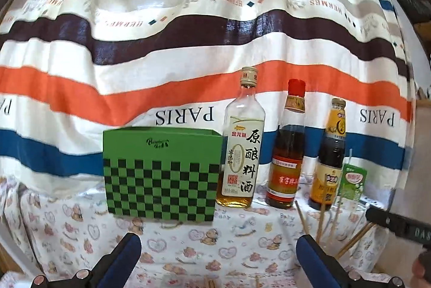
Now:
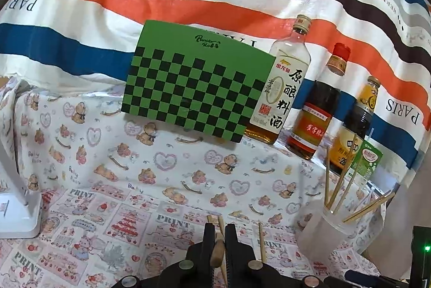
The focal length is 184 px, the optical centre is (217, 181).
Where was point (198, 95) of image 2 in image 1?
[165, 191]
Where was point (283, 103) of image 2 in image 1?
[248, 168]
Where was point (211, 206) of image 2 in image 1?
[208, 271]
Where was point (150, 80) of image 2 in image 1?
[123, 186]
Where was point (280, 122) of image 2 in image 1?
[250, 186]
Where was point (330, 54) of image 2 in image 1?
[287, 93]
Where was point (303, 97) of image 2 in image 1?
[269, 149]
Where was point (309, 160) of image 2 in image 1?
[291, 207]
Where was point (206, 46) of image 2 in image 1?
[158, 147]
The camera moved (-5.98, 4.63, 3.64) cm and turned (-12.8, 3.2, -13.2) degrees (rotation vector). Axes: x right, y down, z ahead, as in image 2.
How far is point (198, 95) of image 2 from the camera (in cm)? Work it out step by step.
Match in image 1: (165, 191)
Lens distortion: too large to triangulate
Depth by eye ≈ 20.9 cm
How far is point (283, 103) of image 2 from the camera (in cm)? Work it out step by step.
Match in image 1: (248, 168)
Lens distortion: too large to triangulate
Depth by eye ≈ 26.8 cm
